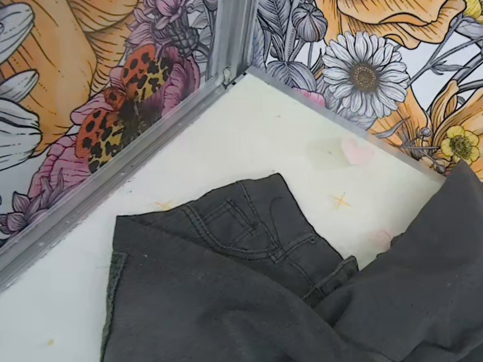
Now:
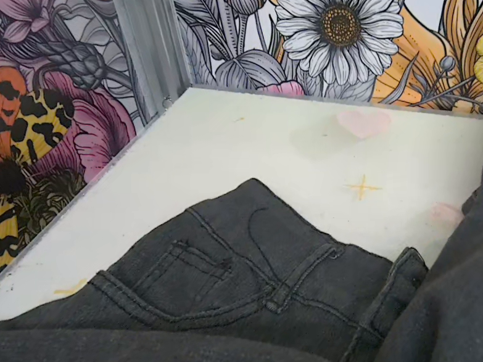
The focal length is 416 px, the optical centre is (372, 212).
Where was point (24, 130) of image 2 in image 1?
[144, 82]
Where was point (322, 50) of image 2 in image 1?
[347, 86]
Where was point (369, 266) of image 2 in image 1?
[329, 255]
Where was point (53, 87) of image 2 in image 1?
[167, 56]
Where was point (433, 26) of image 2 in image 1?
[424, 107]
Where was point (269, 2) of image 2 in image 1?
[323, 41]
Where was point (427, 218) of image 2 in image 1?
[371, 236]
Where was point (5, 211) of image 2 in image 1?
[118, 129]
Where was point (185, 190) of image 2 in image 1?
[232, 159]
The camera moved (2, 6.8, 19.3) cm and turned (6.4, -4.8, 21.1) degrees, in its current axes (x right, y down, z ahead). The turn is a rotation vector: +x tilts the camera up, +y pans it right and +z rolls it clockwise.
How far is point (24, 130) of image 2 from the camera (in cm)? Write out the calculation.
Same point in image 1: (144, 82)
Lens distortion: small, but non-square pixels can throw off triangulation
Depth ~ 31.9 cm
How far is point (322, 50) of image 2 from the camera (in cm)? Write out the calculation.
Same point in image 1: (347, 86)
Lens distortion: small, but non-square pixels can throw off triangulation
Depth ~ 44.0 cm
